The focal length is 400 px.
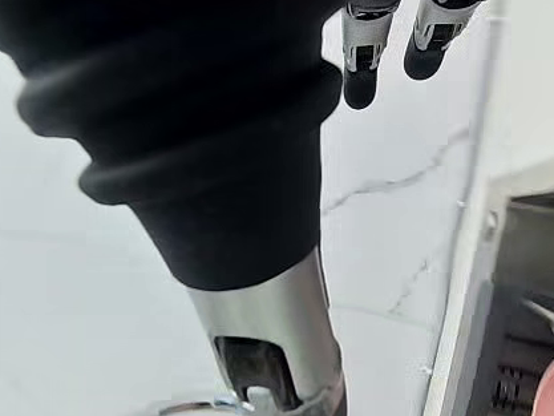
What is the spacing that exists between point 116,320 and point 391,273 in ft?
1.217

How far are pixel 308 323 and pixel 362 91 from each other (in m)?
0.140

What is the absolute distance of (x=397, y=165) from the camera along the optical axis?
55.1 centimetres

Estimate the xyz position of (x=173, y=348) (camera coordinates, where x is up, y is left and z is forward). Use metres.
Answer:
(-0.191, 0.140, 0.526)

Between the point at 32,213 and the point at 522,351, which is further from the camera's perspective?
the point at 32,213

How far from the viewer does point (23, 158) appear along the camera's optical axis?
533mm

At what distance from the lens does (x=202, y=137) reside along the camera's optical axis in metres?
0.051

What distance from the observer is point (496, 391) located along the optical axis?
351 millimetres

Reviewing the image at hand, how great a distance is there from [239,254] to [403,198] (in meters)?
0.513

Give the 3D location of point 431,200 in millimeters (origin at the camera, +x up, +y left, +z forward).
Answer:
(9, -200, 541)

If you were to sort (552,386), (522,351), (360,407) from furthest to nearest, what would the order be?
(360,407), (522,351), (552,386)

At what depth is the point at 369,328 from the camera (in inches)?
20.64

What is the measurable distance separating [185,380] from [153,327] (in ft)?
0.272

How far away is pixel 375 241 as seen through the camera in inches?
21.24

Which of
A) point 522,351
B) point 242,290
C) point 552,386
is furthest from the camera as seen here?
point 522,351

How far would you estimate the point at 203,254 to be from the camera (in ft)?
0.201

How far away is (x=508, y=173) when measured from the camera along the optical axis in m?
0.418

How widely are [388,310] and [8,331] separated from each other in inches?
19.95

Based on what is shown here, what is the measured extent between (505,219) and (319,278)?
1.226 ft

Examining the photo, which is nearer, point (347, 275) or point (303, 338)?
point (303, 338)

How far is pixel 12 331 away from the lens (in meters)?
0.510

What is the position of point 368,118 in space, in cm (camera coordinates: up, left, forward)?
(12.0, -12.4, 56.3)
